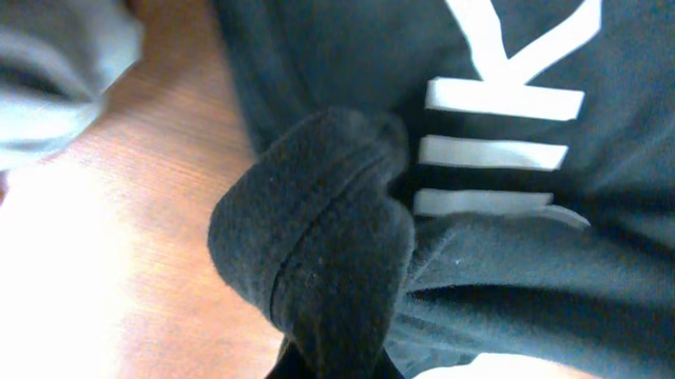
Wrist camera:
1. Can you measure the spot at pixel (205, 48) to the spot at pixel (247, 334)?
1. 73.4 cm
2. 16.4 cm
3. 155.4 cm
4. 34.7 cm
2. 16.4 cm
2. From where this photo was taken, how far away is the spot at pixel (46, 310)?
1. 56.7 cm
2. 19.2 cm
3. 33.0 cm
2. 19.2 cm
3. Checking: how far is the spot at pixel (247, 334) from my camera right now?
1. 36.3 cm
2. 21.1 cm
2. 21.1 cm
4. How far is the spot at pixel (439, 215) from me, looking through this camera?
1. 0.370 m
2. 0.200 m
2. 0.200 m
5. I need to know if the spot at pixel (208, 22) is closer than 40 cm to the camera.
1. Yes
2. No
1. Yes
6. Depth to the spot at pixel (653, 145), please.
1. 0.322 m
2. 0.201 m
2. 0.201 m
